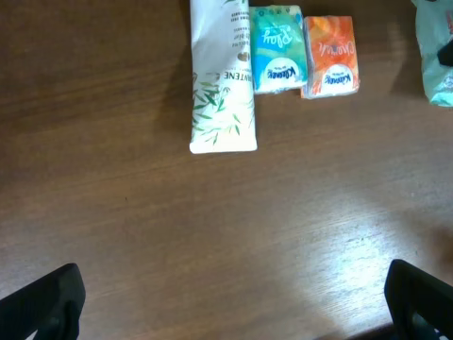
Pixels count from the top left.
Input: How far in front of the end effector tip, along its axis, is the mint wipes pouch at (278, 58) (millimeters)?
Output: 226 millimeters
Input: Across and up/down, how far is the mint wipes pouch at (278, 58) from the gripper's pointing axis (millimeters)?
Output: 39 millimeters to the right, 42 millimeters up
